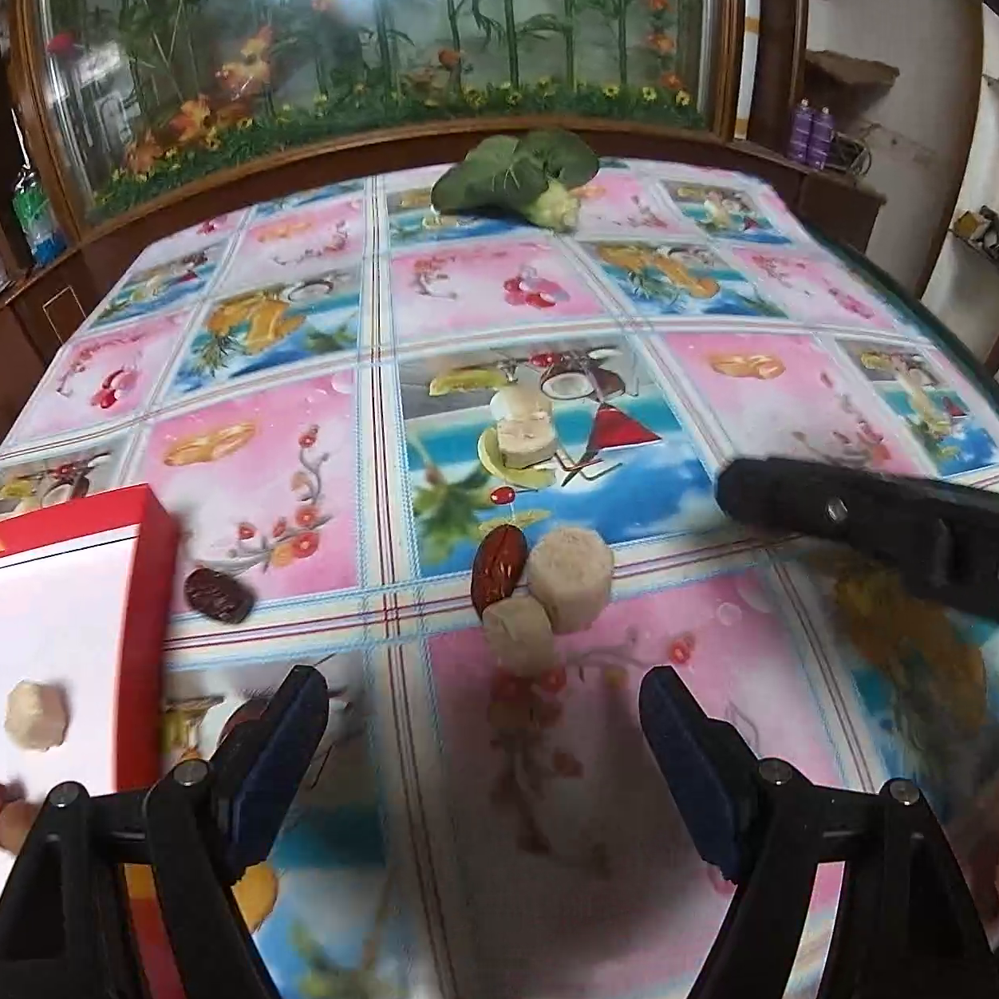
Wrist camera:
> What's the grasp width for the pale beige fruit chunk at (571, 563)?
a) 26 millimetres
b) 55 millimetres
a) 26 millimetres
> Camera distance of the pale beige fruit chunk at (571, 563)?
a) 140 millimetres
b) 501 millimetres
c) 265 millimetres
a) 140 millimetres
